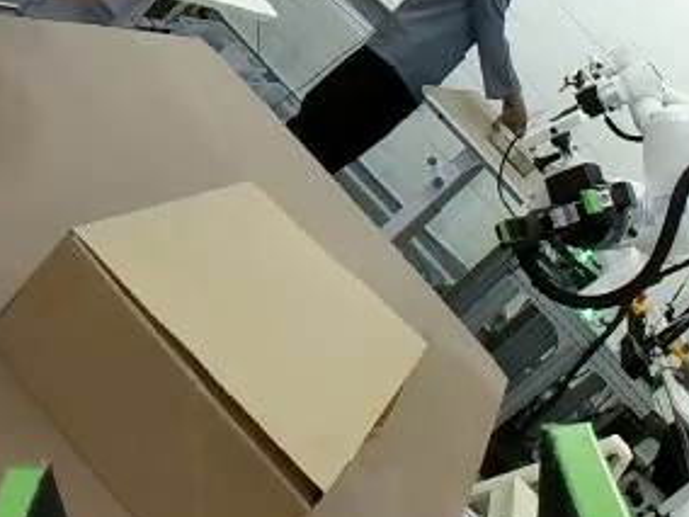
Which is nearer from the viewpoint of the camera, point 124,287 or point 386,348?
point 124,287

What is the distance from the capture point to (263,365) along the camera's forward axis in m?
0.452

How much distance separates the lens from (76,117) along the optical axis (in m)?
0.680

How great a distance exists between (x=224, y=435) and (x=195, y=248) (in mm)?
121

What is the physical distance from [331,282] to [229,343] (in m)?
0.162

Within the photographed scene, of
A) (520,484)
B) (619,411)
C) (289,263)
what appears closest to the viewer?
(289,263)

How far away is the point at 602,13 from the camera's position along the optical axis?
401.4cm

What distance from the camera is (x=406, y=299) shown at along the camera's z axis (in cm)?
98.5

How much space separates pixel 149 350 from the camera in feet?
1.362

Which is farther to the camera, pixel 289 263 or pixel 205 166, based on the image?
pixel 205 166

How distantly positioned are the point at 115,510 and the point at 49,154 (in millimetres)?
292

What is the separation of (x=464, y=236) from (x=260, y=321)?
3.758 metres

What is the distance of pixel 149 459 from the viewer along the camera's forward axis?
16.81 inches

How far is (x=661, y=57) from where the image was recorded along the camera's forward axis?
3989mm

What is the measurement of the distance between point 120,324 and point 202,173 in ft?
1.285

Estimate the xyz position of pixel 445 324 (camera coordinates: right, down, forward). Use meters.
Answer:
(0.120, 0.078, 1.040)

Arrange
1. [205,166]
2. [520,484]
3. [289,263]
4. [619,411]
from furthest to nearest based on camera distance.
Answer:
1. [619,411]
2. [520,484]
3. [205,166]
4. [289,263]

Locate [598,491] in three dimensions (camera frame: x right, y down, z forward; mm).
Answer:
(38, 34, 123)

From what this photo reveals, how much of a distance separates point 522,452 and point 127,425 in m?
2.604

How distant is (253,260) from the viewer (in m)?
0.532

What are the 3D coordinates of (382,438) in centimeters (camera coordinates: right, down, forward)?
(3.2, 14.7, 71.2)

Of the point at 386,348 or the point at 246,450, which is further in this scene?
the point at 386,348

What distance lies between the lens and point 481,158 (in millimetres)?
2479
